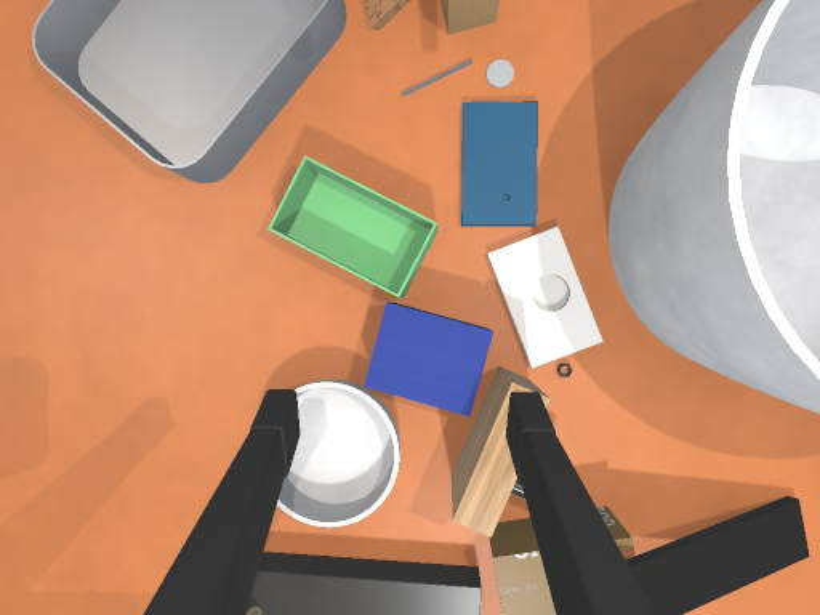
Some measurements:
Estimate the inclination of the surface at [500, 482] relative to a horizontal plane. 0 degrees
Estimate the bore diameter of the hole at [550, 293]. 1.1 inches
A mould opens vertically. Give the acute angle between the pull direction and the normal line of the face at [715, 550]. 22 degrees
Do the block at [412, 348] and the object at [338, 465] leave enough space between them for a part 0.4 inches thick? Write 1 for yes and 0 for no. 0
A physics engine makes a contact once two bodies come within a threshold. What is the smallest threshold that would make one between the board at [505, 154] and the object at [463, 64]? 1.0 inches
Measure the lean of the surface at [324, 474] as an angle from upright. 90 degrees
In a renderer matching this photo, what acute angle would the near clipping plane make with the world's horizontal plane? 4 degrees
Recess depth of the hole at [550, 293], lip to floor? 0.3 inches
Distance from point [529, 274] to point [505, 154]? 3.6 inches
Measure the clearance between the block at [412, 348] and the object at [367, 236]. 0.2 inches
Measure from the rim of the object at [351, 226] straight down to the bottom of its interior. 1.5 inches
